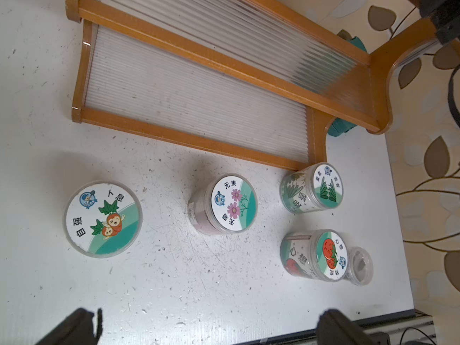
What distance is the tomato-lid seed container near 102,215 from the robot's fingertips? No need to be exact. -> Approximately 21 cm.
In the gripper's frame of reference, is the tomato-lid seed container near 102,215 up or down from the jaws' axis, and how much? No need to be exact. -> 6 cm down.
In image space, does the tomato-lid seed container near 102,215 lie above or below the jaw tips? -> Above.
